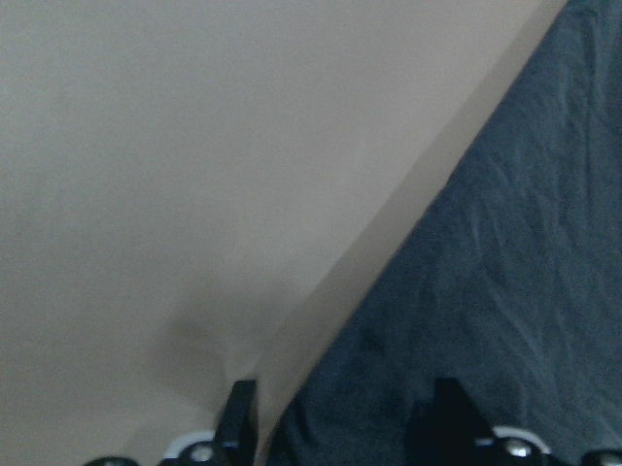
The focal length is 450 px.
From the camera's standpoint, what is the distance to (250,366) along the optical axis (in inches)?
6.87

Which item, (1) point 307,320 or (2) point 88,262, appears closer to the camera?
(2) point 88,262

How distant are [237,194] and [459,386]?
0.10 m

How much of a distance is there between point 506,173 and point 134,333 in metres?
0.17

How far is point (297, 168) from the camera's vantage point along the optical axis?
0.18 meters

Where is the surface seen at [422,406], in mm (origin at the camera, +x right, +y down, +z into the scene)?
(44, 67, 178)

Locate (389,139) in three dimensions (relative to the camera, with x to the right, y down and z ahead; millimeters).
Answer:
(34, -43, 200)

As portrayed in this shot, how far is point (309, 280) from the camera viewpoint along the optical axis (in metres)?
0.18

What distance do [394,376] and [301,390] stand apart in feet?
0.12

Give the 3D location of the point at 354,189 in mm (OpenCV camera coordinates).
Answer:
(18, -20, 194)

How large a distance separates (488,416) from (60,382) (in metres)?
0.16

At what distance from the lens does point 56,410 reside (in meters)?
0.15

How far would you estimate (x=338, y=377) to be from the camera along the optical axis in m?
0.18

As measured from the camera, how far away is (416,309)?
0.616 feet

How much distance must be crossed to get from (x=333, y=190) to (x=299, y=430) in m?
0.10

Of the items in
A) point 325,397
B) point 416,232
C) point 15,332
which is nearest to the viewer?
point 15,332

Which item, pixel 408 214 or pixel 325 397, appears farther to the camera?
pixel 408 214

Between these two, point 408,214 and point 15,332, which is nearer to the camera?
point 15,332

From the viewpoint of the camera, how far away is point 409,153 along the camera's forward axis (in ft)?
0.67

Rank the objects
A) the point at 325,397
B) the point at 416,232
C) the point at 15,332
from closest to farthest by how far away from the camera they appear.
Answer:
the point at 15,332 < the point at 325,397 < the point at 416,232

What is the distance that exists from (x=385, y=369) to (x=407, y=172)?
0.09m

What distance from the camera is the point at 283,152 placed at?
0.18 metres

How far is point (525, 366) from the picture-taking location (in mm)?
194
